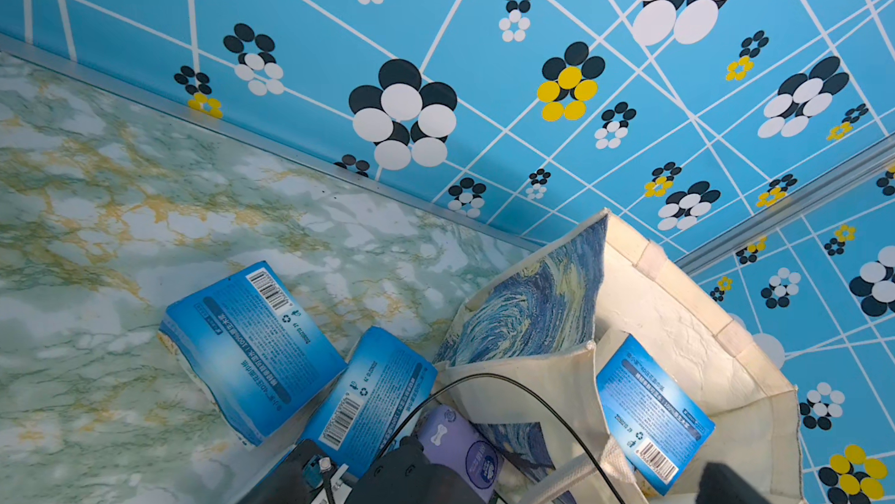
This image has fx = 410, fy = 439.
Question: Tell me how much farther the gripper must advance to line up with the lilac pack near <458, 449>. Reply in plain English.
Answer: The gripper's remaining advance to be level with the lilac pack near <458, 449> is 252 mm.

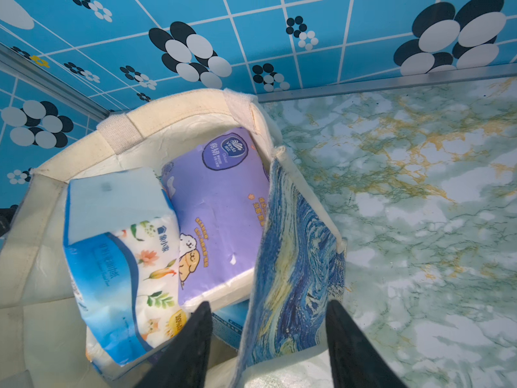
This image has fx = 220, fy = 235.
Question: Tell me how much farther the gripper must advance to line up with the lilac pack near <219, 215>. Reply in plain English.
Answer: The gripper's remaining advance to be level with the lilac pack near <219, 215> is 76 mm.

